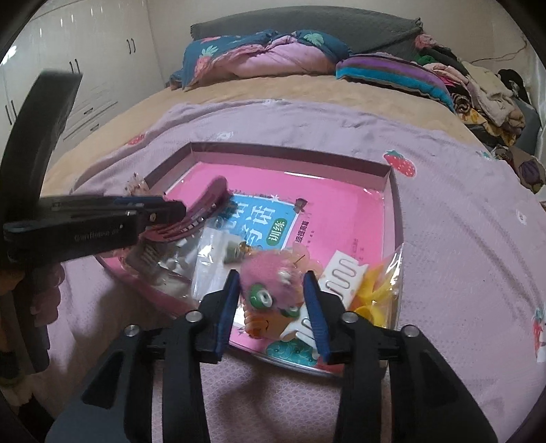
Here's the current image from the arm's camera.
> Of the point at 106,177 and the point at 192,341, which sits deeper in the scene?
The point at 106,177 is deeper.
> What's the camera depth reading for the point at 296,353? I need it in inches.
About 5.1 in from the camera.
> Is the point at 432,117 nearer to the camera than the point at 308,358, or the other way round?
The point at 308,358 is closer.
